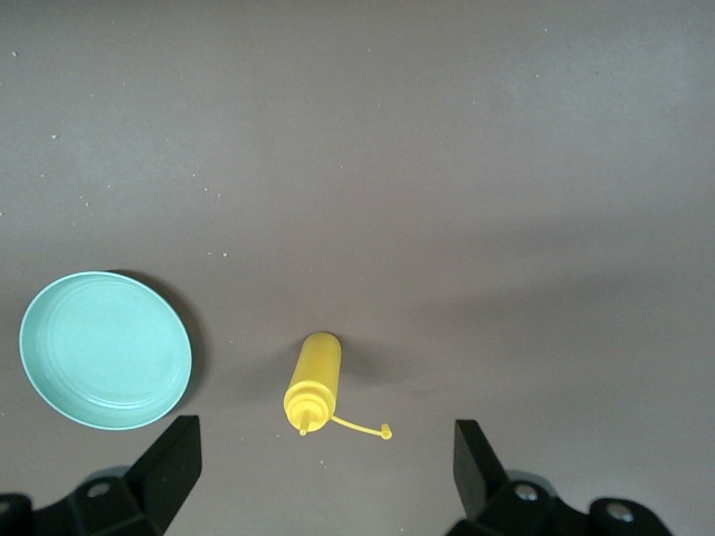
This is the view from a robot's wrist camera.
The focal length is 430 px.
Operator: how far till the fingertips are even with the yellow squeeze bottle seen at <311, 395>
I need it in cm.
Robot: approximately 21.2cm
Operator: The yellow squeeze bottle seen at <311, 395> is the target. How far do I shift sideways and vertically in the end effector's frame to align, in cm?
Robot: left: 3.1cm, then down: 7.7cm
